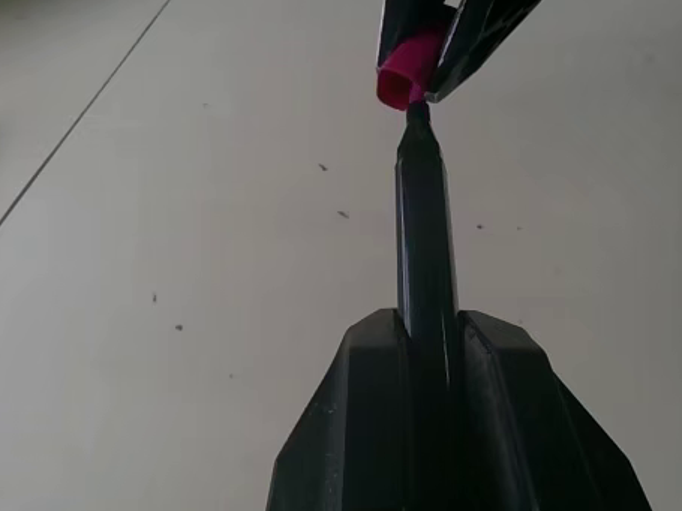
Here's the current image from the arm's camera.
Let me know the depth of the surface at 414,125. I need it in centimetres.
10.9 cm
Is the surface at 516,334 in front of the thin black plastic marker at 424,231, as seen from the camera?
yep
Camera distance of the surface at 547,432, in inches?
2.4 in
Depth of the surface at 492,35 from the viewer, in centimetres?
12.0 cm
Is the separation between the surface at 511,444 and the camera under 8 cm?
yep
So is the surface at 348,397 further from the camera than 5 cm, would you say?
yep
